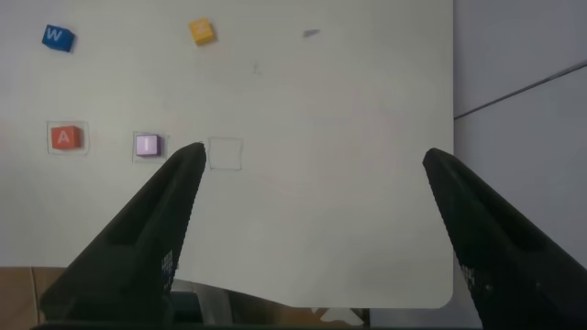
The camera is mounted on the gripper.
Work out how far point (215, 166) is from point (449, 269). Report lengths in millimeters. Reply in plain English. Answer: Point (449, 269) lies at a distance from point (215, 166) of about 396 mm.
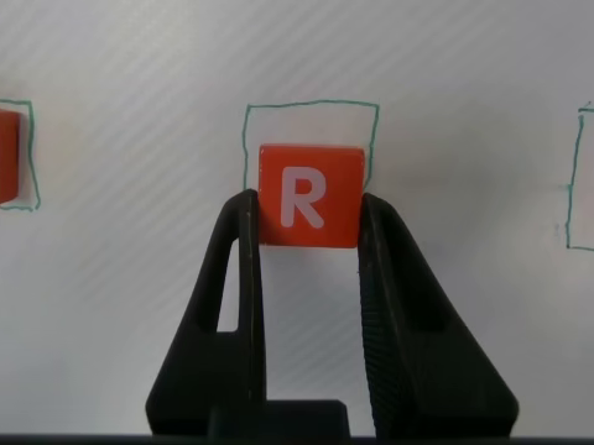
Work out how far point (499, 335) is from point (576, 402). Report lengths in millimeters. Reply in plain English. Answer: Point (576, 402) lies at a distance from point (499, 335) of about 46 mm.
